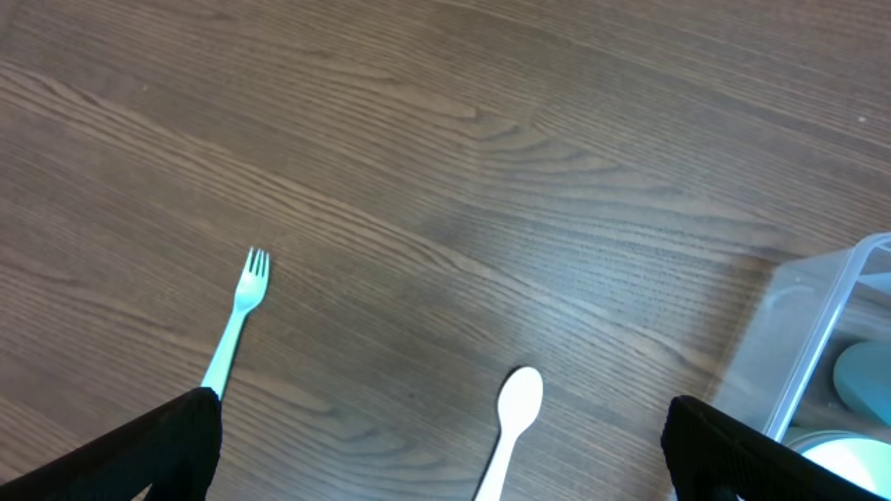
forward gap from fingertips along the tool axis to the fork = 0.270 meters
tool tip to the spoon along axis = 0.205 meters
